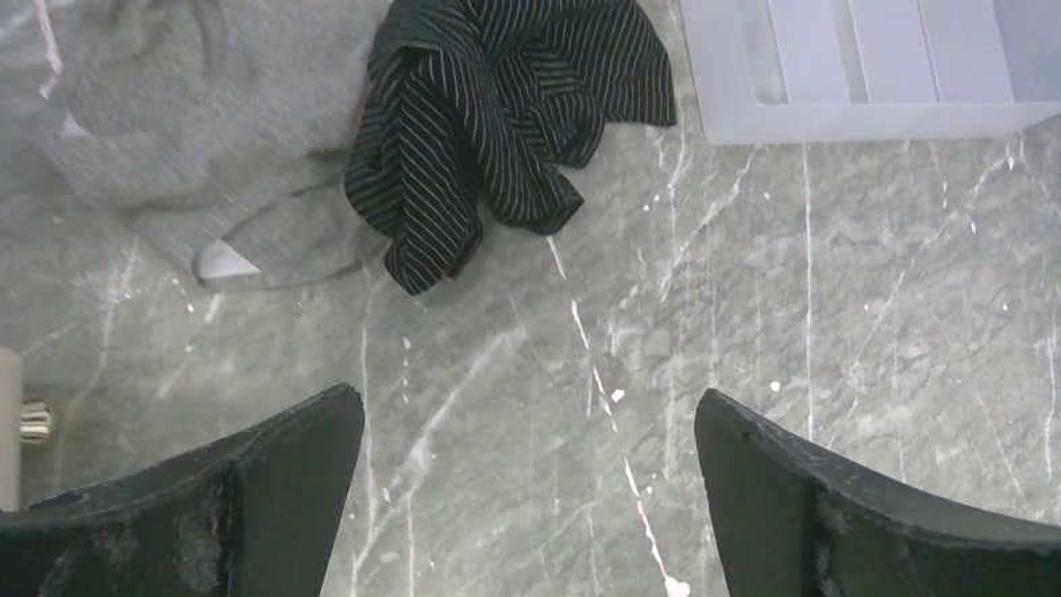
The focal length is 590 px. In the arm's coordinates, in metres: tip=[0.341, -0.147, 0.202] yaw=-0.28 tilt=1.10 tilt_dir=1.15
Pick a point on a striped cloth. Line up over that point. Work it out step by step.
Striped cloth: pixel (477, 127)
Spot straight below the gripper: (444, 418)
Offset right in the picture: about 0.000 m
Offset up in the picture: about 0.132 m
Picture right, in the arm's axes = (cos(yaw), sin(yaw)) = (cos(-0.28), sin(-0.28)) = (0.961, -0.276)
Picture up, in the arm's axes = (-sin(yaw), cos(yaw)) = (0.276, 0.961)
Move = offset right * picture right + offset up * picture up = 0.000 * (0.961, -0.276) + 0.132 * (0.276, 0.961) = (0.036, 0.127) m
New position = tip + move = (0.341, -0.147) + (0.036, 0.127) = (0.377, -0.020) m
Distance to move = sqrt(0.036^2 + 0.127^2) = 0.132 m
Lined up before moving (within 0.02 m)? 0.132 >= 0.02, so no
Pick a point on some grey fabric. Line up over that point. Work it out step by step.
Grey fabric: pixel (199, 124)
Spot straight below the gripper: (444, 418)
Offset right in the picture: about -0.137 m
Offset up in the picture: about 0.147 m
Picture right, in the arm's axes = (cos(yaw), sin(yaw)) = (cos(-0.28), sin(-0.28)) = (0.961, -0.276)
Picture up, in the arm's axes = (-sin(yaw), cos(yaw)) = (0.276, 0.961)
Move = offset right * picture right + offset up * picture up = -0.137 * (0.961, -0.276) + 0.147 * (0.276, 0.961) = (-0.091, 0.179) m
New position = tip + move = (0.341, -0.147) + (-0.091, 0.179) = (0.250, 0.032) m
Distance to move = sqrt((-0.091)^2 + 0.179^2) = 0.201 m
Lined up before moving (within 0.02 m)? 0.201 >= 0.02, so no
